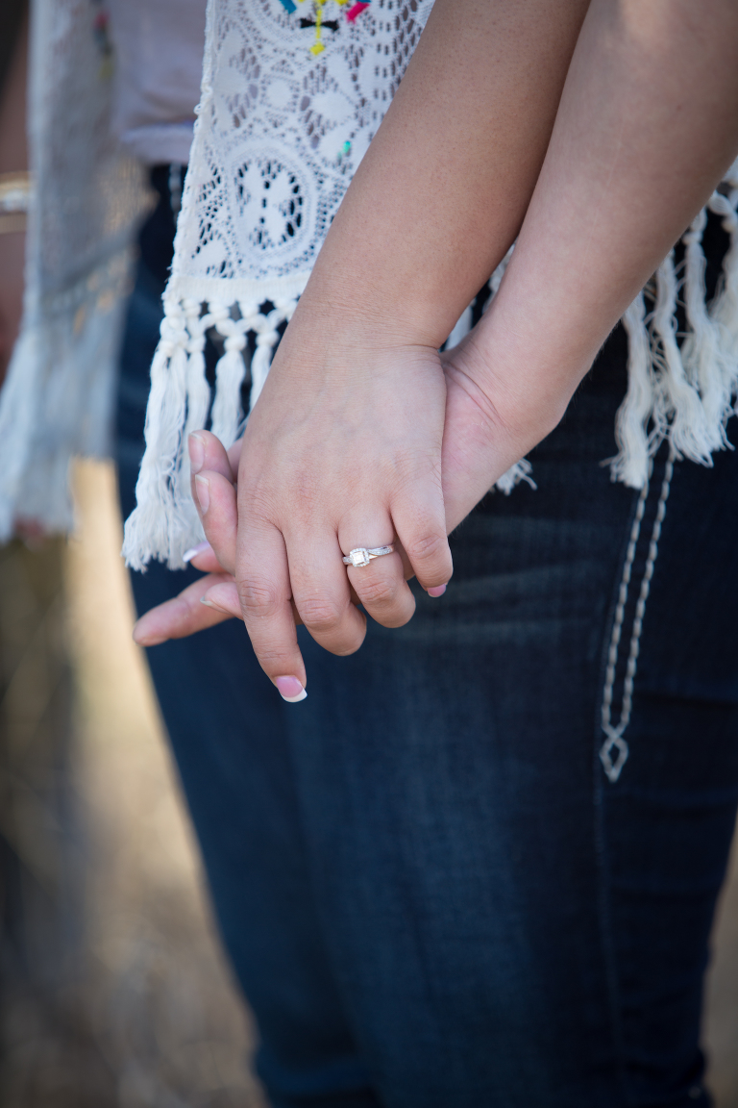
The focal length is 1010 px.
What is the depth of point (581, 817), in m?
0.43
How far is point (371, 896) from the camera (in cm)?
45.3
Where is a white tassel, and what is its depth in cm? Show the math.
Position in the image: (162, 456)
Edges: (143, 568), (174, 300)
Size in the image = sqrt((174 - 143)^2 + (568 - 300)^2) = 270 px
Physical size: about 10.0 cm
Distance from the camera = focal length * physical size / size in the image = 1010 * 10.0 / 270 = 37.4 cm
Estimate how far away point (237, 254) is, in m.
0.38
